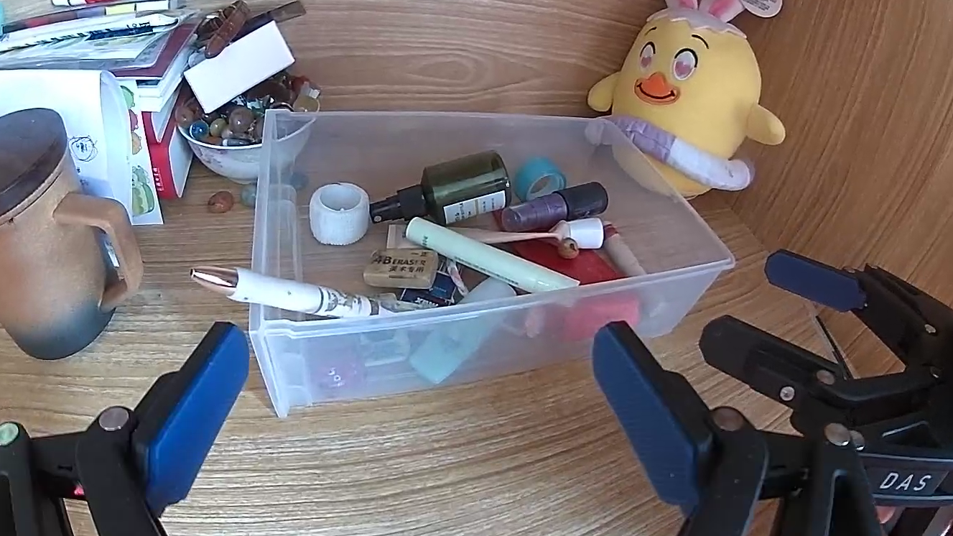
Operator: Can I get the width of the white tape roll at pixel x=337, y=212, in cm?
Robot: ~3.8 cm
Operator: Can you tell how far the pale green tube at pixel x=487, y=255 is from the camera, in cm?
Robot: ~24.8 cm
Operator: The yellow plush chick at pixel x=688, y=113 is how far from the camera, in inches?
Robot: ~12.5 in
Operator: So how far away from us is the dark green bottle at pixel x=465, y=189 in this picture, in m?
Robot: ~0.291 m
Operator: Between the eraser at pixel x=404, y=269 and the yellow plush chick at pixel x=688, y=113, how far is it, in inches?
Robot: ~10.6 in
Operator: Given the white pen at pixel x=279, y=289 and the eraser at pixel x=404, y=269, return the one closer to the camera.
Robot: The white pen
